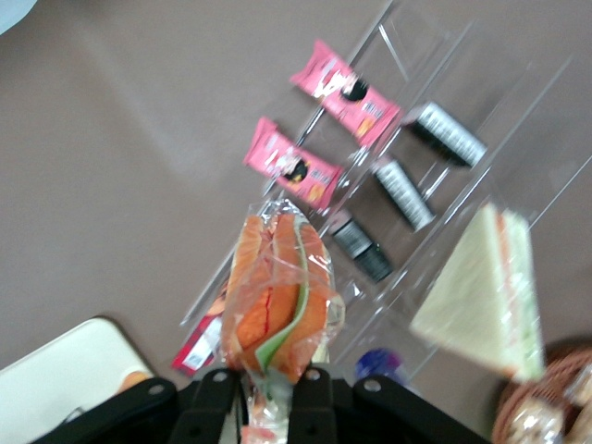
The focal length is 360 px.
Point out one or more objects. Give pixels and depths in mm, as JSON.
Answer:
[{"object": "plainer pale sandwich", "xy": [487, 296], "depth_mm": 291}, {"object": "tray", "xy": [56, 369], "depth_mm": 563}]

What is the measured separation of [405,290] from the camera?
0.516m

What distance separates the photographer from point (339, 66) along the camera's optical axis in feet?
1.289

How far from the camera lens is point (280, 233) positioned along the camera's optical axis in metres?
0.176

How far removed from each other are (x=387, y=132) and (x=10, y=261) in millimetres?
576

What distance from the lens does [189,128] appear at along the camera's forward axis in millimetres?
478

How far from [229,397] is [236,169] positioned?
0.411 metres

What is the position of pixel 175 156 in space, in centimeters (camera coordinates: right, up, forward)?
(-17.1, 9.0, 48.7)

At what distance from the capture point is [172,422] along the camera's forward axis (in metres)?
0.081

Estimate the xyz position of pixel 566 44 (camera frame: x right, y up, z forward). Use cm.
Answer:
(33.3, 22.2, 44.2)

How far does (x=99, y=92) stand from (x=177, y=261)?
0.827 ft

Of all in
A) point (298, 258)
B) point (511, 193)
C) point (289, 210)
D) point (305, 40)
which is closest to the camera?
point (298, 258)

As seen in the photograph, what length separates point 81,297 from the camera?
536 mm

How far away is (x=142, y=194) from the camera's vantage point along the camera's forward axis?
500 millimetres

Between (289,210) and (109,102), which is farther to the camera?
(109,102)

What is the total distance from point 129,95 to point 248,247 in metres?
0.405

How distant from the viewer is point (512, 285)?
293 mm

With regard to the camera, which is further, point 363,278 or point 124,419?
point 363,278
